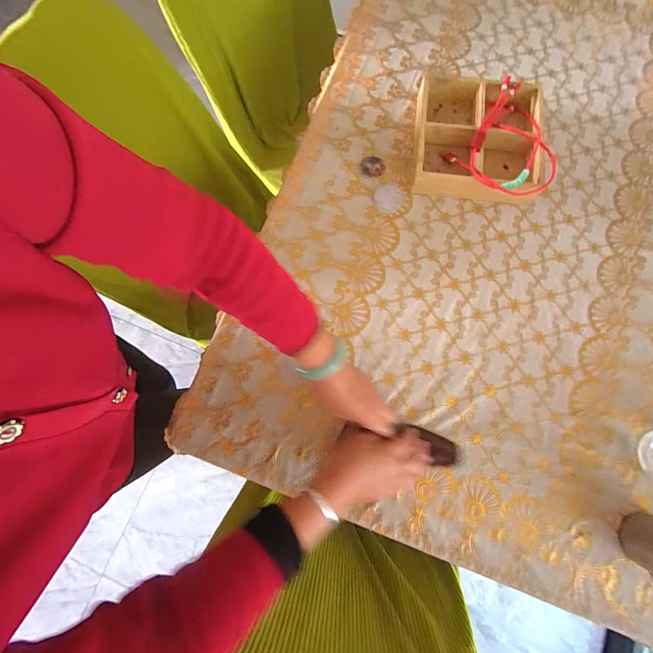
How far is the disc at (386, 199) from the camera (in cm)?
54.4
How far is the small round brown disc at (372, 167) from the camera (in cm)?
55.7
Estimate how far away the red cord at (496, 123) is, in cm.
53.7
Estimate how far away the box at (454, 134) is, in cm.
54.3
